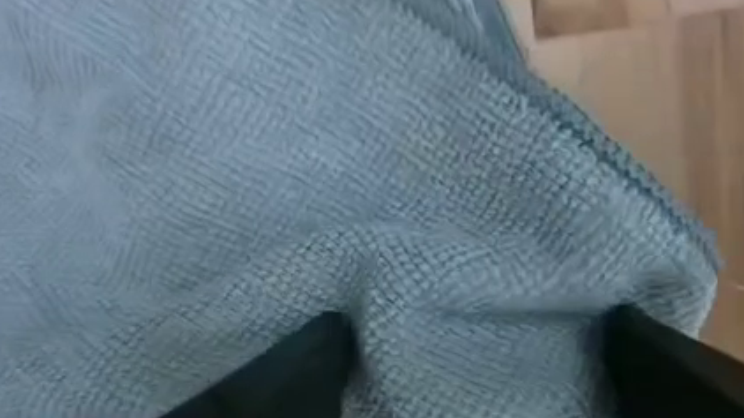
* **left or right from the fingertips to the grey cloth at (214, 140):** Left.
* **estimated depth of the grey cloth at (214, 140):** 111mm.
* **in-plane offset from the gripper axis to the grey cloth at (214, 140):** Left: 53mm, up: 36mm.
